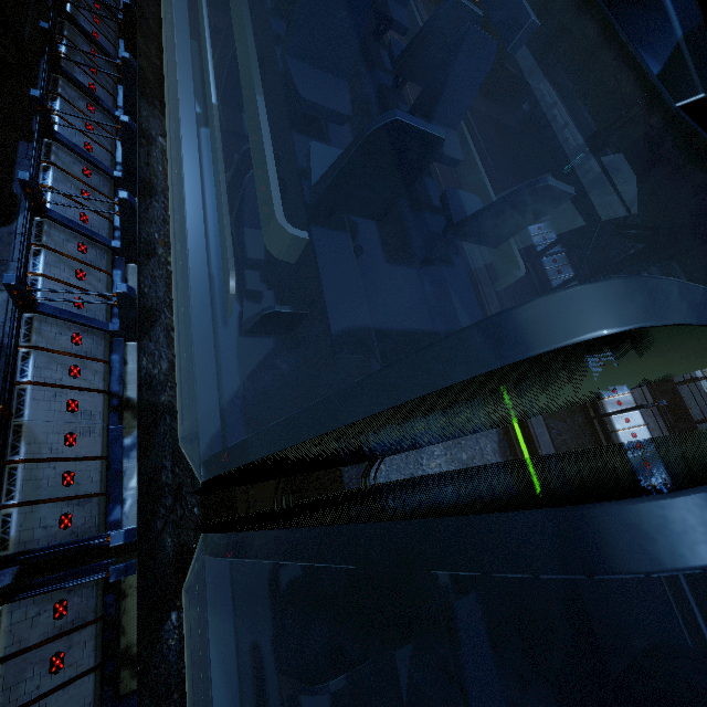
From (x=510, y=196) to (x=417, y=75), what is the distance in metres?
2.04

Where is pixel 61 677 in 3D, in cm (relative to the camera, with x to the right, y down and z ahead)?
(-241, 268, 292)

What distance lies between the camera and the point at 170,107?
7391mm

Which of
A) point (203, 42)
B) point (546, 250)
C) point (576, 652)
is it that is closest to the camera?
point (576, 652)

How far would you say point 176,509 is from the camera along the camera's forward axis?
4672mm

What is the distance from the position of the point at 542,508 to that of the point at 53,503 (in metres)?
4.14

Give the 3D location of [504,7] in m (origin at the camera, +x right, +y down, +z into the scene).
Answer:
(1.35, -3.10, 3.16)

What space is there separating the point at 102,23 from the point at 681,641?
13458mm

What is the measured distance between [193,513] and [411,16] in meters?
6.95

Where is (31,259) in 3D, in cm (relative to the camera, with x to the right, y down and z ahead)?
(-343, -101, 376)

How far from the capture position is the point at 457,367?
37.2 inches

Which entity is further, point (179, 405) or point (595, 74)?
point (595, 74)

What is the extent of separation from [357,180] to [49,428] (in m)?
3.66

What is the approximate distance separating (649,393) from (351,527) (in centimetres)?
1385

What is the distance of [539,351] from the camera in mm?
818

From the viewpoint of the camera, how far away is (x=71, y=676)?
2977 mm

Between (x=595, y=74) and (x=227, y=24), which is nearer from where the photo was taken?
(x=227, y=24)

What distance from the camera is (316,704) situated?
2.66 metres

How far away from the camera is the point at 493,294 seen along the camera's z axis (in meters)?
9.84

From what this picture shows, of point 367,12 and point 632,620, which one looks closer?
point 367,12

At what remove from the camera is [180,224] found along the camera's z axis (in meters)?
3.77

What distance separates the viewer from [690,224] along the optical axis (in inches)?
325

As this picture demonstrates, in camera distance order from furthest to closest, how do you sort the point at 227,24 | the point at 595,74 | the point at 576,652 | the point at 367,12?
the point at 595,74 > the point at 227,24 > the point at 367,12 > the point at 576,652
